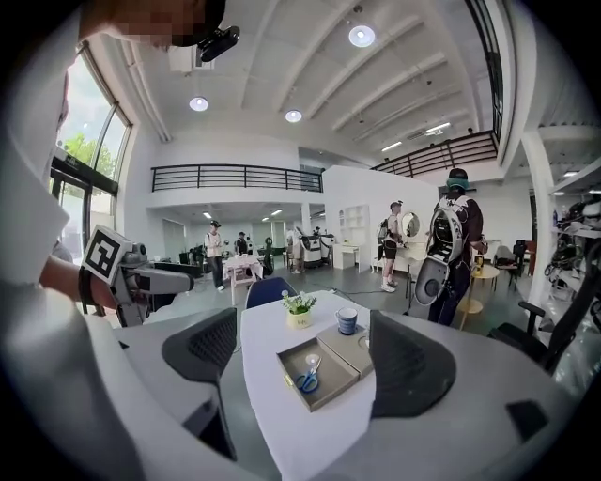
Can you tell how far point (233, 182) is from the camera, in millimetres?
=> Depth: 4184 millimetres.
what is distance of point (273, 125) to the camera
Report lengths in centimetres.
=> It's roughly 463 centimetres from the lens.
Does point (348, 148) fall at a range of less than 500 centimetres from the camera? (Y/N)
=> N
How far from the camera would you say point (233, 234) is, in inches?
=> Its depth is about 273 inches.
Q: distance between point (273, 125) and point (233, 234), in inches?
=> I get 212 inches.
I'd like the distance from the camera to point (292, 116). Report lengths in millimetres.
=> About 3657 millimetres.
